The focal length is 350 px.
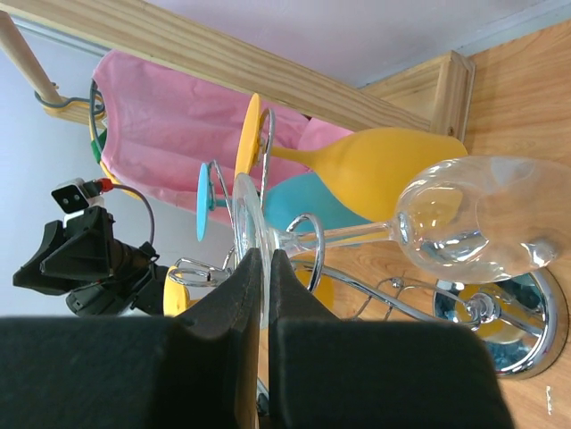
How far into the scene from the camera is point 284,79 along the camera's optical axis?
37.7 cm

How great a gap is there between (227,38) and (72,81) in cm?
65.4

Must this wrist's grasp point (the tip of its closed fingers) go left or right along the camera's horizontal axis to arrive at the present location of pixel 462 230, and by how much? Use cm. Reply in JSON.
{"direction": "right", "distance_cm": 9.6}

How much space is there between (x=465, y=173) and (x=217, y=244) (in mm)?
875

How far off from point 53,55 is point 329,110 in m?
0.742

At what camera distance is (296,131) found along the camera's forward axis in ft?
2.661

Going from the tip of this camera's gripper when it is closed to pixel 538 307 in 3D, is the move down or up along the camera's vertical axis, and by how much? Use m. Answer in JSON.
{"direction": "down", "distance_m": 0.076}

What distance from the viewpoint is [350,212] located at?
0.338m

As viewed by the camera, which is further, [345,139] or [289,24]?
[289,24]

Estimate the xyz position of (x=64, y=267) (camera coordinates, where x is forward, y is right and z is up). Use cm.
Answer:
(40.5, -25.7, -6.5)

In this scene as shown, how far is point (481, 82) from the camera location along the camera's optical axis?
0.474 m

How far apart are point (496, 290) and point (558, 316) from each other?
59 mm

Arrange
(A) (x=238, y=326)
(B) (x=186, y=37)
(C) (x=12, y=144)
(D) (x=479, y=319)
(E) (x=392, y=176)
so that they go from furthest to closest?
(C) (x=12, y=144) > (D) (x=479, y=319) > (B) (x=186, y=37) > (E) (x=392, y=176) > (A) (x=238, y=326)

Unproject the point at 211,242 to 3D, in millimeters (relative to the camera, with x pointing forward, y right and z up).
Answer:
(994, -203, -87)

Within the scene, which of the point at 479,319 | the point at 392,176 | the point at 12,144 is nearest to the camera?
the point at 392,176

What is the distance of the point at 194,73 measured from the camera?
344mm

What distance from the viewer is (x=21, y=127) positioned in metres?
0.774

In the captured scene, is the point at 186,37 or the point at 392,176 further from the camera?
the point at 186,37

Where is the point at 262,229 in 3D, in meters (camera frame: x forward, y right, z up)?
(0.154, -0.009, -0.008)

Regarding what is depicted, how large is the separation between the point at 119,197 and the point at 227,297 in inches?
35.09

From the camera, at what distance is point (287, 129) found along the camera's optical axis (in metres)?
0.820

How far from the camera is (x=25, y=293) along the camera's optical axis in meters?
0.804

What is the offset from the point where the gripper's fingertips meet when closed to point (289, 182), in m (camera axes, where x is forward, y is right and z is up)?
(0.206, 0.013, 0.049)

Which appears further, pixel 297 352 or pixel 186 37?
pixel 186 37

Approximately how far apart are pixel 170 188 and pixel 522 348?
1.869 feet

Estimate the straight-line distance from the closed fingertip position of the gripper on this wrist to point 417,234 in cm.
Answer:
8.1

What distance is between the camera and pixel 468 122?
479 millimetres
